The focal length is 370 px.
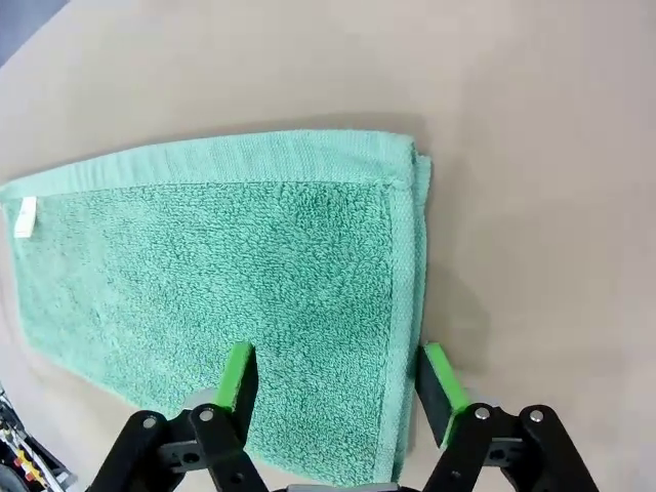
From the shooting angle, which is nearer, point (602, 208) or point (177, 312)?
point (602, 208)

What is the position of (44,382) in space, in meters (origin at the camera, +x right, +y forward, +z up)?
(-0.351, 0.341, -0.163)

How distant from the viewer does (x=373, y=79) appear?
0.121 metres

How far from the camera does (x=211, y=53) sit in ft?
0.457

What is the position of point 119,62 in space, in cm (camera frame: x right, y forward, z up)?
(-11.2, 15.9, 10.1)

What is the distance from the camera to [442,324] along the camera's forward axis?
0.139 metres

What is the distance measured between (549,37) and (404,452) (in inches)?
7.14

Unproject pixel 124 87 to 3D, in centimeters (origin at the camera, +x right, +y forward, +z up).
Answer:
(-10.8, 16.2, 8.6)

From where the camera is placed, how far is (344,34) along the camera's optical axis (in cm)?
11.9

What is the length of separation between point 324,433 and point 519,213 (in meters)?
0.128

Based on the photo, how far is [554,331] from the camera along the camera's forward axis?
12.3 cm

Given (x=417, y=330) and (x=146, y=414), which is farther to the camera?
(x=417, y=330)

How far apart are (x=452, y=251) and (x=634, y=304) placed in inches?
3.12

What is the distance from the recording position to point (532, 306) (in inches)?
4.88

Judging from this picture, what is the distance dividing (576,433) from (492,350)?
0.067 meters

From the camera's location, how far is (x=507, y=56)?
0.102 m

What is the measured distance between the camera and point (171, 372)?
0.197 metres

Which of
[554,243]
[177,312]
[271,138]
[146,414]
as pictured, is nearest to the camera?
[146,414]

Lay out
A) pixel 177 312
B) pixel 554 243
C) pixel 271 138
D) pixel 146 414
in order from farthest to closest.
pixel 177 312 → pixel 271 138 → pixel 554 243 → pixel 146 414

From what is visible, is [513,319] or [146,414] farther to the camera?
[513,319]

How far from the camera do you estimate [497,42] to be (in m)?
0.102

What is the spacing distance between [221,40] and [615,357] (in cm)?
21.1

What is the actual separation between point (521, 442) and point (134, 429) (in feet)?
0.347
